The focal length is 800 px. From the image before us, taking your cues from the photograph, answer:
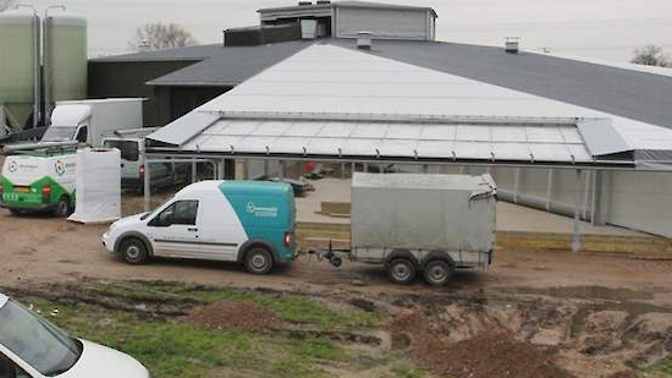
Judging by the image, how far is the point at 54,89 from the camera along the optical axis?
44.0 metres

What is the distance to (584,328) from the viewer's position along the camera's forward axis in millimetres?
14318

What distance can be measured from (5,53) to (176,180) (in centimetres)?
1983

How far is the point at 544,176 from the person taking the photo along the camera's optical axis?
25776mm

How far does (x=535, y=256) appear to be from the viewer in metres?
20.3

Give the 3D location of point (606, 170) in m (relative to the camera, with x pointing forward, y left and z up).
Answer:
(21.49, -6.95, 0.50)

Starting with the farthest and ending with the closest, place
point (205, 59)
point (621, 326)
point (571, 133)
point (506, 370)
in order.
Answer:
point (205, 59) > point (571, 133) > point (621, 326) > point (506, 370)

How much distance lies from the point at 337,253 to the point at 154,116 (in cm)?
2238

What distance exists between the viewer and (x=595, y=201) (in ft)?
75.5

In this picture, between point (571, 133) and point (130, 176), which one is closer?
point (571, 133)

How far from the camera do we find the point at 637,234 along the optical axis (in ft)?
70.4

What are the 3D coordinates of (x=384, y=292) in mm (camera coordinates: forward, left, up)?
(16234, -932, -2046)

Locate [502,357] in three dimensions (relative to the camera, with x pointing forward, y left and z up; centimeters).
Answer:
(1183, -234, -238)

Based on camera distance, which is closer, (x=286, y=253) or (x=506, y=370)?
(x=506, y=370)

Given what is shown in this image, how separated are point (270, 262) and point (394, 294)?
2.90 metres

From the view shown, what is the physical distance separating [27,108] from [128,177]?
19.2m

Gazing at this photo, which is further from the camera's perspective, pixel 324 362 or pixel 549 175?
pixel 549 175

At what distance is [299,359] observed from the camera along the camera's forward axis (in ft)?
38.8

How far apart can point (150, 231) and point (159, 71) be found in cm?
2733

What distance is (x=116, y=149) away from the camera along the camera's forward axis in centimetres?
2403

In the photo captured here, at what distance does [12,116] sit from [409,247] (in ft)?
112

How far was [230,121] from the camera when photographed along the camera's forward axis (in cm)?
2574

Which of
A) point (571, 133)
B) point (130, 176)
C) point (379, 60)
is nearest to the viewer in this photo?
point (571, 133)
